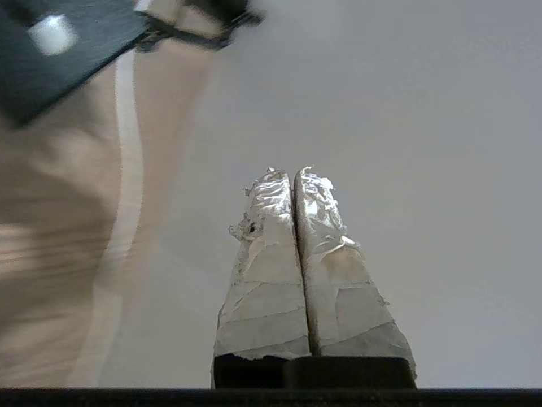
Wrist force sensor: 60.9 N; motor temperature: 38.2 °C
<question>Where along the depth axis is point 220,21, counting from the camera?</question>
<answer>21.7 in.</answer>
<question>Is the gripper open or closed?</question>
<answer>The gripper is closed, with its two fingers together.</answer>
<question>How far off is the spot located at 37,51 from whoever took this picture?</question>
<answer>12.6 in.</answer>
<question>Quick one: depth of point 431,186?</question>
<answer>14.9 in.</answer>
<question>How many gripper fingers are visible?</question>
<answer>There are two gripper fingers visible.</answer>
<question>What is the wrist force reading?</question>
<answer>60.9 N</answer>
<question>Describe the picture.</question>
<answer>A gripper with two fingers wrapped in worn, whitish tape points over a plain grey surface, with a blurry brown area edged by a pale strip on the left and a dark object in the top left corner.</answer>
